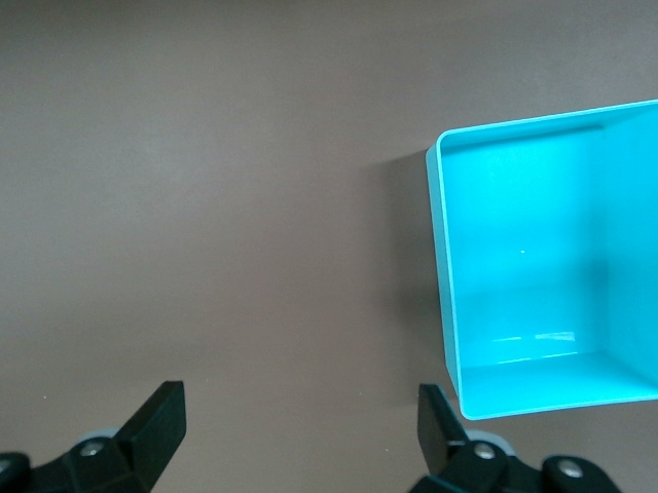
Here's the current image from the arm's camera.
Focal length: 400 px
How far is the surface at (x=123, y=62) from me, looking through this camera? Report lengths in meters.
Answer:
0.486 m
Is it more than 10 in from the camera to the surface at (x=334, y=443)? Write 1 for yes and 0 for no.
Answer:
1
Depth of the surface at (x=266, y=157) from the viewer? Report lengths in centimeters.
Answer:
50.0 cm
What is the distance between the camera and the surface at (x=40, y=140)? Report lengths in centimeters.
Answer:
50.4 cm
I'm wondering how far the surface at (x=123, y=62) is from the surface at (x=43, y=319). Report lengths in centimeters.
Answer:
36.2 cm
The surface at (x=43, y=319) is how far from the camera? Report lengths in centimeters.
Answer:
54.3 cm
